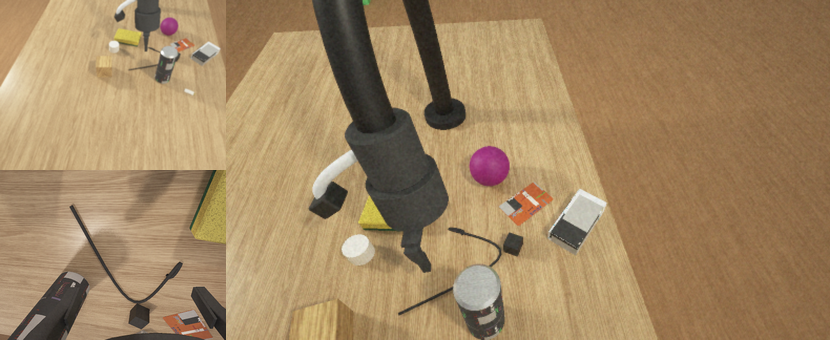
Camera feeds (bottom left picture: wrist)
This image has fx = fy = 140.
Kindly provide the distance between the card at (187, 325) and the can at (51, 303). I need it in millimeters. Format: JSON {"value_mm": 219}
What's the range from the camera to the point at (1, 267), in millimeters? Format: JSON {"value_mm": 258}
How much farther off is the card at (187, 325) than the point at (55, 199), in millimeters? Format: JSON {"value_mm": 66}
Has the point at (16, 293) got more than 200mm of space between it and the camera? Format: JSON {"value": true}
